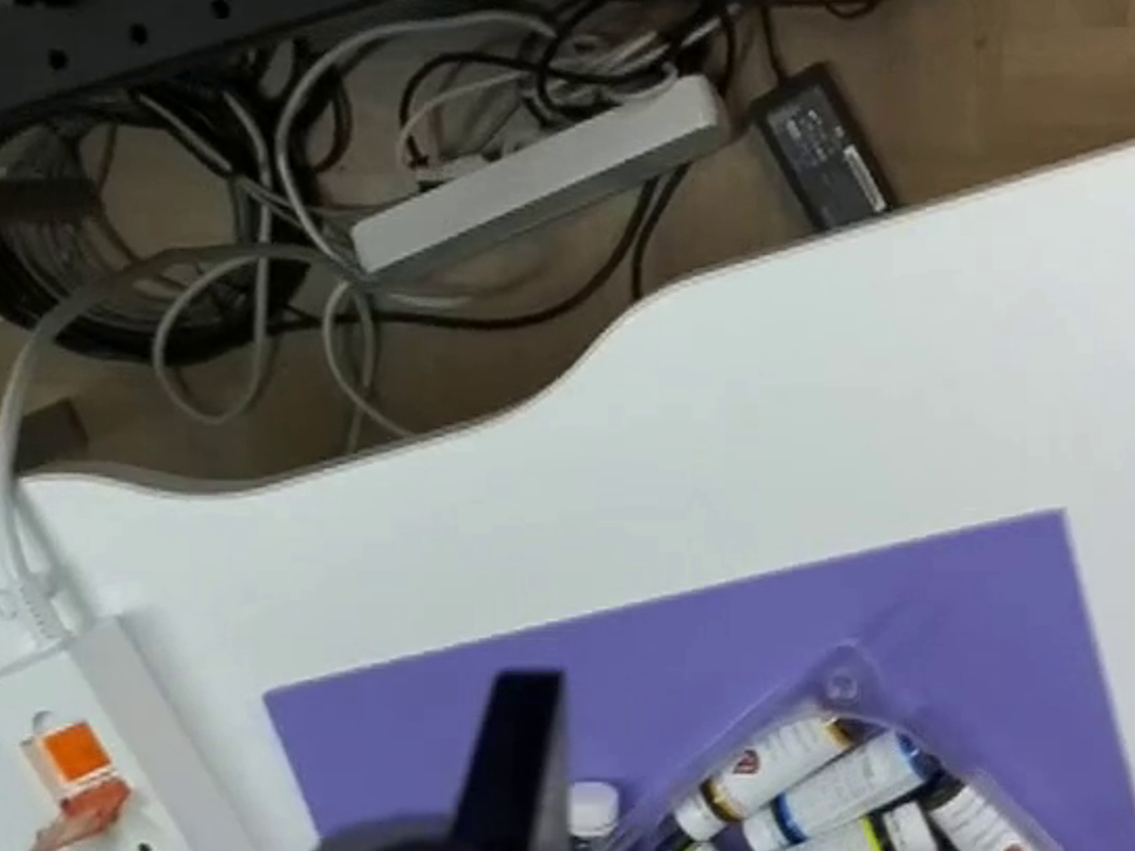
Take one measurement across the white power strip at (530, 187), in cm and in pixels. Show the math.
Real size ≈ 32.0 cm
Edges: (360, 263), (720, 104)
Size in pixels = √((720 - 360)² + (263 - 104)²) = 394 px
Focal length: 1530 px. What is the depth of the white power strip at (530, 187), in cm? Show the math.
Depth = focal length · real size / size in pixels = 1530 · 32.0 / 394 = 124.3 cm
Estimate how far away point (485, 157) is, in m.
1.261
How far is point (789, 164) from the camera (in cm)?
121.2
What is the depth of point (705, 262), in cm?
128.5
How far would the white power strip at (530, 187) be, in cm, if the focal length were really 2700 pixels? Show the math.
Depth = focal length · real size / size in pixels = 2700 · 32.0 / 394 = 219.3 cm
